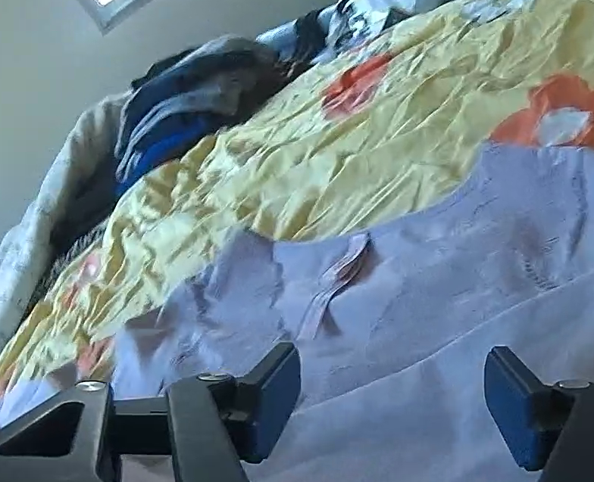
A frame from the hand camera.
In the real scene, pixel (403, 63) and pixel (223, 73) are separated by 32.3 cm, point to point.
As far as I can tell, pixel (403, 63) is 54.2 cm from the camera.
Of pixel (473, 362) and pixel (471, 86), the camera is closer to pixel (473, 362).
